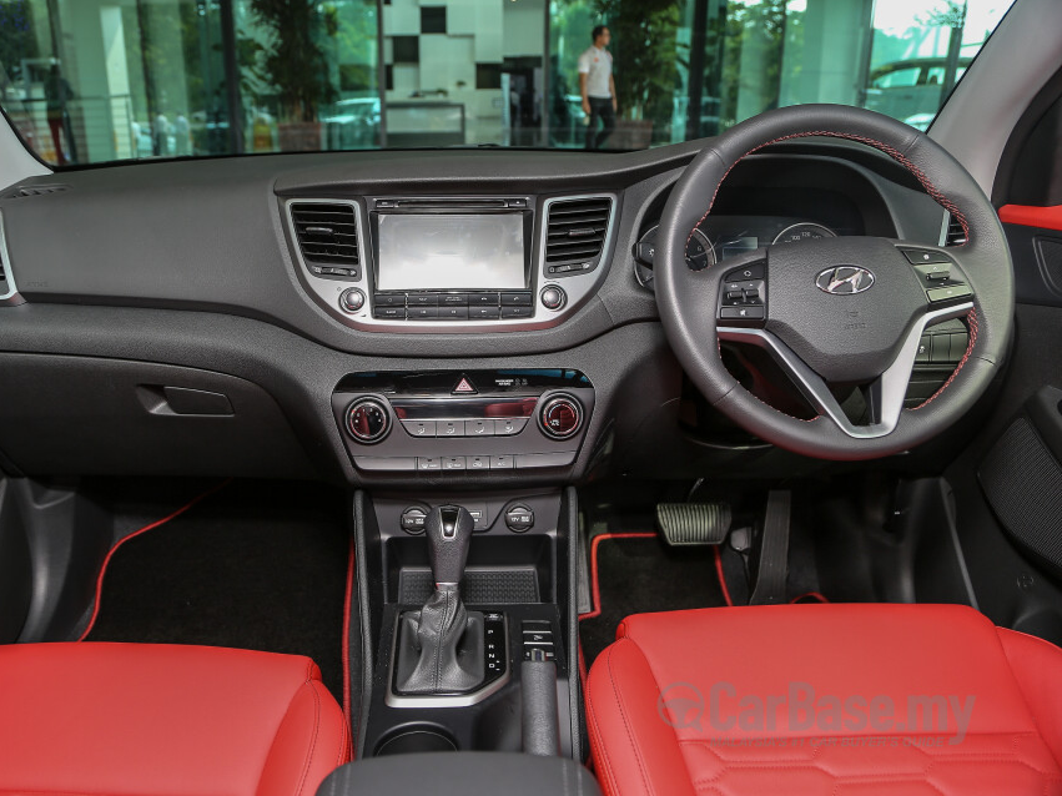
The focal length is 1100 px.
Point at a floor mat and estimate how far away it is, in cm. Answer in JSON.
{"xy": [237, 575], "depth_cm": 180.0}
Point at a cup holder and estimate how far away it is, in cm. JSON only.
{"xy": [416, 740], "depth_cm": 121.9}
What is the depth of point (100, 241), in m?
1.358
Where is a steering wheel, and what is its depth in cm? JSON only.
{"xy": [836, 297], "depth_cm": 111.4}
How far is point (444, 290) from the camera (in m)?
1.297
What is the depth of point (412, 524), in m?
1.440
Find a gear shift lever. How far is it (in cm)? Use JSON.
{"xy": [443, 618], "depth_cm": 130.4}
